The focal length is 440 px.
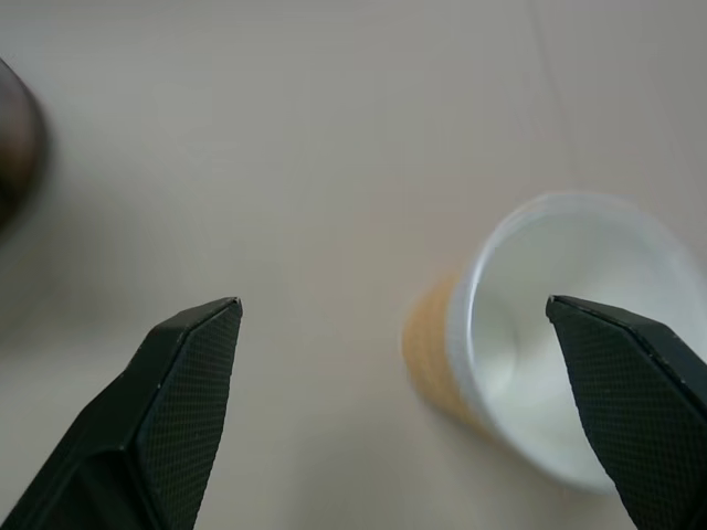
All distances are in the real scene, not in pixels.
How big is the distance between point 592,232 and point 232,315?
0.404 ft

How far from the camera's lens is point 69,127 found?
0.181 metres

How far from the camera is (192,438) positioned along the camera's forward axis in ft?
0.233

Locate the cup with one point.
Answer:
[514,320]

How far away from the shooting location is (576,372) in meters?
0.091

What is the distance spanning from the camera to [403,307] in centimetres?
20.2

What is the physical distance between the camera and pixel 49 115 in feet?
0.591

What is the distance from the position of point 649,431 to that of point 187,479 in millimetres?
74

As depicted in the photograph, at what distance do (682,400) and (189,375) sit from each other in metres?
0.074

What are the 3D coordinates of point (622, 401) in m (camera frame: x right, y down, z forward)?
(0.048, 0.024, 0.075)

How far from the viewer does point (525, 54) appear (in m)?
0.255

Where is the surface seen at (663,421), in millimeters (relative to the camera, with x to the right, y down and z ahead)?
(48, 24, 65)

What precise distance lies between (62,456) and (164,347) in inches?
0.78

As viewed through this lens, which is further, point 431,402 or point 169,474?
point 431,402

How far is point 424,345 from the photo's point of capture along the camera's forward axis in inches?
6.45

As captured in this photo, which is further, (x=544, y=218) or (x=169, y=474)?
(x=544, y=218)

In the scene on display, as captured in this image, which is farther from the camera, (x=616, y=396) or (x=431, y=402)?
(x=431, y=402)

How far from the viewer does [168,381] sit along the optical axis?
6.4cm
